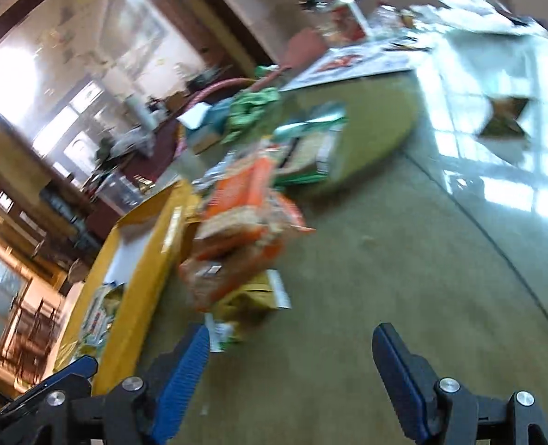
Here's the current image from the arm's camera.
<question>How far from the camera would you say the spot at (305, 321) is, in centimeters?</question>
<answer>21.3 centimeters</answer>
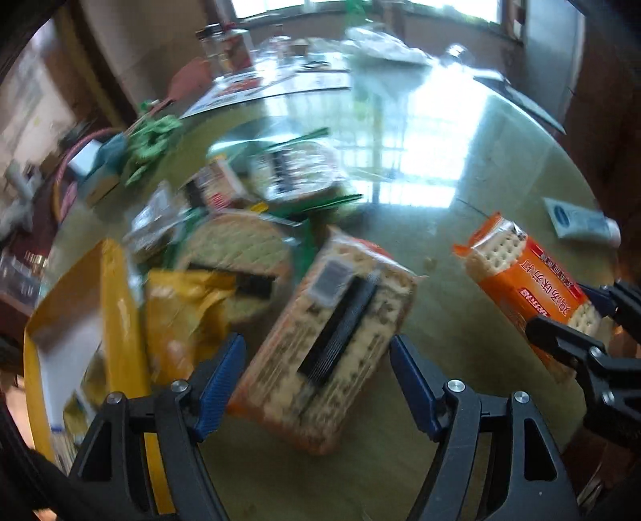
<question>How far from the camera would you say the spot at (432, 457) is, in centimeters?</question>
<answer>11.4 centimeters</answer>
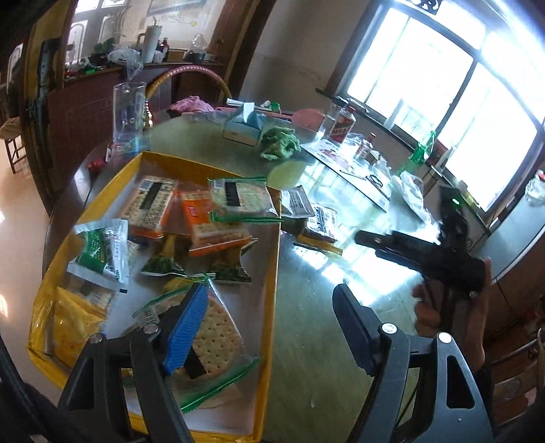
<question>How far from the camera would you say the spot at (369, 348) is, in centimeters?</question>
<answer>6.6 centimeters</answer>
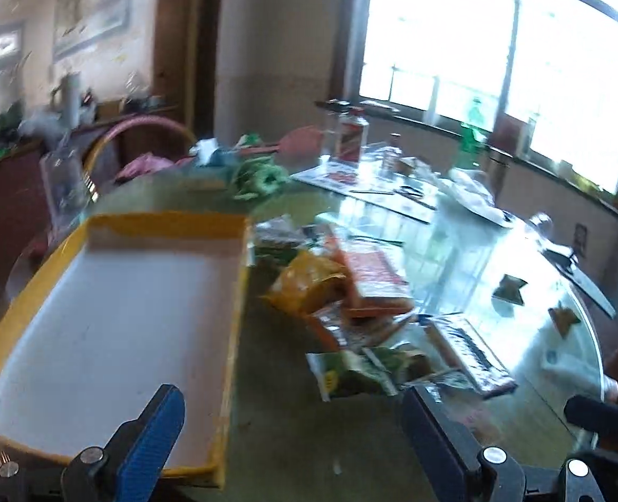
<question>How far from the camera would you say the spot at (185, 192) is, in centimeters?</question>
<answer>55.2 centimeters</answer>
